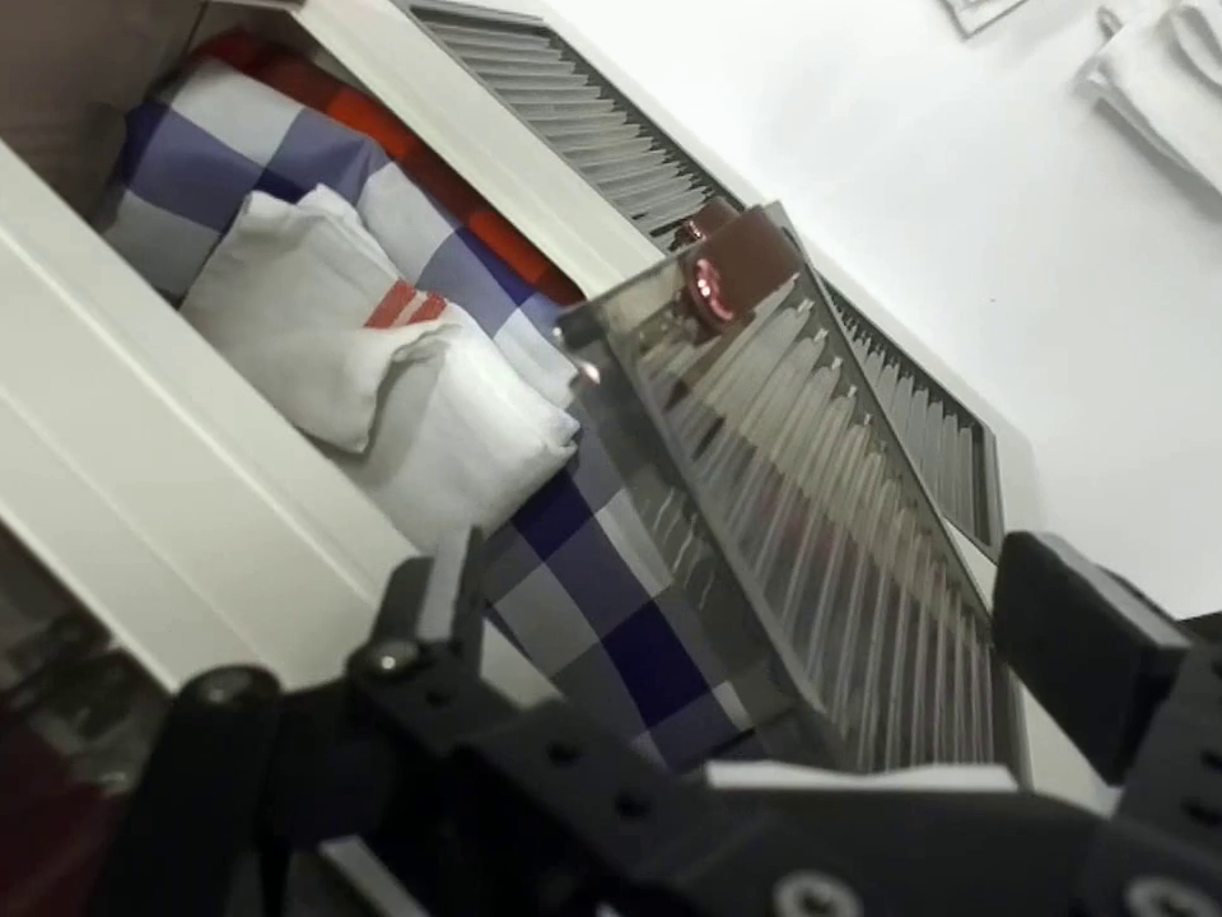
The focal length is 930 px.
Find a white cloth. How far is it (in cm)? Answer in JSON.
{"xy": [391, 380], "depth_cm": 41.8}
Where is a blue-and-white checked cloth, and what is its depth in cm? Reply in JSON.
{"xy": [601, 622], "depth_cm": 42.3}
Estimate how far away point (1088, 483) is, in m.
0.623
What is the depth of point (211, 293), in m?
0.416
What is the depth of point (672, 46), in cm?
63.5
